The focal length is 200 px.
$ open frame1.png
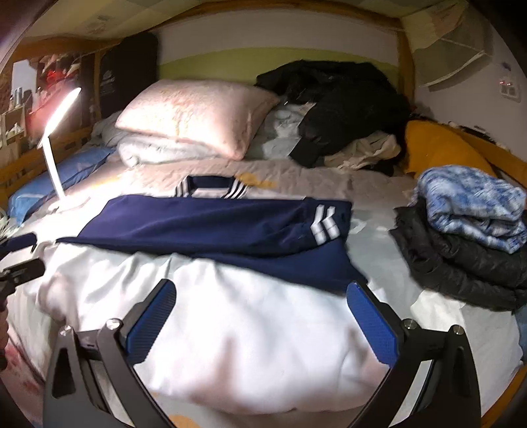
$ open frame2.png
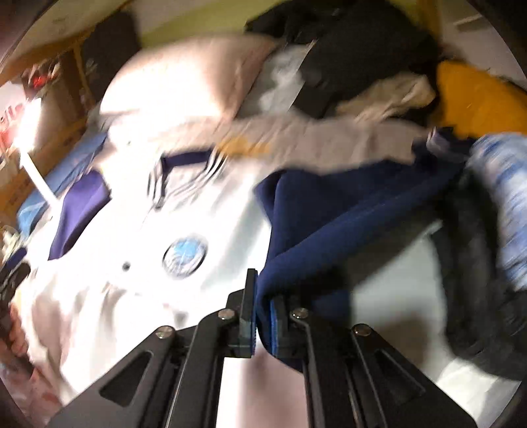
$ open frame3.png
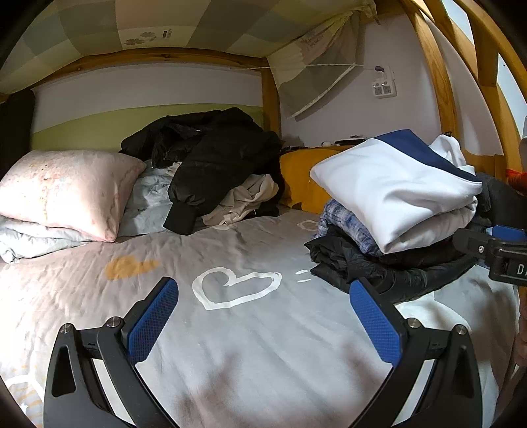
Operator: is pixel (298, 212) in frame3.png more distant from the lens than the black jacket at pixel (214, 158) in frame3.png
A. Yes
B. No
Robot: A. Yes
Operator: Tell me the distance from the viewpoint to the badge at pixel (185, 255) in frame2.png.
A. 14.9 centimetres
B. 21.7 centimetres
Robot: B. 21.7 centimetres
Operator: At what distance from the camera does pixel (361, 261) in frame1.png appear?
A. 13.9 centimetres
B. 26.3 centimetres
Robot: B. 26.3 centimetres
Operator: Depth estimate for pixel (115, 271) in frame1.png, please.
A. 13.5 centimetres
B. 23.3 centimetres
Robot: B. 23.3 centimetres
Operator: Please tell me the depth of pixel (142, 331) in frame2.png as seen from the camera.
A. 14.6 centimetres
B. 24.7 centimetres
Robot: A. 14.6 centimetres
